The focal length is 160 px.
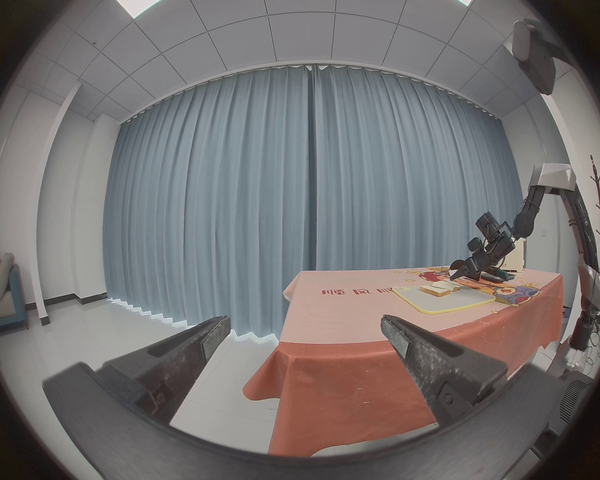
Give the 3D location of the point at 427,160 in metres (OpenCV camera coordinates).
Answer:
(1.207, -0.741, 1.189)

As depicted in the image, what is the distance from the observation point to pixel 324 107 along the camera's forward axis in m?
1.247

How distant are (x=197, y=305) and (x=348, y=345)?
1.613 meters

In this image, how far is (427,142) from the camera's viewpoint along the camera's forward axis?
1.183 meters

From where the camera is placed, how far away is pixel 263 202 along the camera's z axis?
1293 millimetres

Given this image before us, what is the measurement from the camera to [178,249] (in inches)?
52.69

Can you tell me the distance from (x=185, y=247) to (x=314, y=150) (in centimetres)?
145.1

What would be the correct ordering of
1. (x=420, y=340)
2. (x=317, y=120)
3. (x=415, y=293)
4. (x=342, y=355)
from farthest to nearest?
(x=317, y=120), (x=415, y=293), (x=342, y=355), (x=420, y=340)

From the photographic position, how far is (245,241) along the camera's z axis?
132.9cm

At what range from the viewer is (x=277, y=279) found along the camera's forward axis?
1273mm

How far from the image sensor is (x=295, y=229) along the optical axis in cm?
125.6

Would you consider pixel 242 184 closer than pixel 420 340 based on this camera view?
No

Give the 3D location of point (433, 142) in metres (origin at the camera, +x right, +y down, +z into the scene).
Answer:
(1.332, -0.951, 1.171)

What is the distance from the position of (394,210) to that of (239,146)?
4.776ft

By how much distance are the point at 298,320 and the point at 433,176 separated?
170.8cm

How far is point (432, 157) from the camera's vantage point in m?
1.184

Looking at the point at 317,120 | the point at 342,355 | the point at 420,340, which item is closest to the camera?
the point at 420,340

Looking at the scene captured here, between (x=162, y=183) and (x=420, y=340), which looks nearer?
(x=420, y=340)

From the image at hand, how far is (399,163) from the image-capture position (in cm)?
121.7

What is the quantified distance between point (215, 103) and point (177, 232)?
142.3cm

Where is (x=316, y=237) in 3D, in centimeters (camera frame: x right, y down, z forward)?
(13.1, -0.9, 122.0)

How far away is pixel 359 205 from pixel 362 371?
1242mm

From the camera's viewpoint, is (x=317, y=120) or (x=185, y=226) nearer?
(x=317, y=120)
